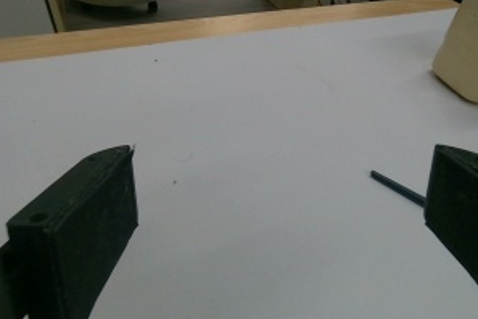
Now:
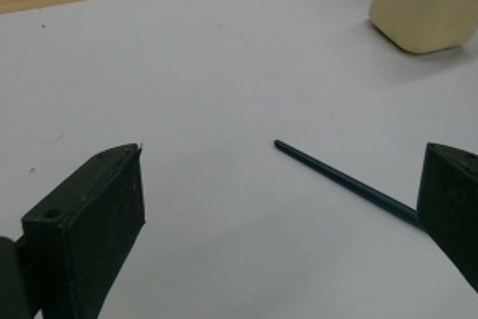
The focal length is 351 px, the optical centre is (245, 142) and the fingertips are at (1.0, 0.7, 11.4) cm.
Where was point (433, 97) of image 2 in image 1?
out of view
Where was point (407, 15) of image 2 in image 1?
[473, 70]
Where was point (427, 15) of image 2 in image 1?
out of view
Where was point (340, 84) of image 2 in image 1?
[414, 126]
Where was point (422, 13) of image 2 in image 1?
out of view
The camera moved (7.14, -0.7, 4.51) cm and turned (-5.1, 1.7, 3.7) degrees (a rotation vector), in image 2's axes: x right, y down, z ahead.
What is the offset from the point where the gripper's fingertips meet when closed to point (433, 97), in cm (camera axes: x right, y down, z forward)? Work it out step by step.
Match in image 1: out of view, so can't triangulate
Depth ≈ 28.6 cm
Right of the camera ≈ 15.5 cm
Down from the camera ≈ -3.7 cm
Offset = (right, down, depth) − fingertips = (15.5, -3.7, 28.6) − (1.0, 0.7, 11.4) = (14.5, -4.4, 17.2) cm
Is that point where the fingertips would close? no
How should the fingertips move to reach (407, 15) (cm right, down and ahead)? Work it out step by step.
Match in image 1: (473, 70)
Lens distortion: small
Without the rotation = (473, 70) rotated by (5.1, -1.7, -3.7) degrees = (458, 24)
Shift in x = 458 − 407 = 51 px
Pixels from centre = 458 − 245 = 213 px
Depth = (focal length × move right − pixels from centre × move ahead) / shift = (351 × 7.14 − 213 × 4.51) / 51 = (2506.14 − 960.63) / 51 = 1545.51 / 51 = 30.3 cm
Right of the camera ≈ 14.2 cm
Down from the camera ≈ -11.1 cm
Offset = (right, down, depth) − fingertips = (14.2, -11.1, 30.3) − (1.0, 0.7, 11.4) = (13.2, -11.8, 18.9) cm
Is that point where the fingertips would close? no
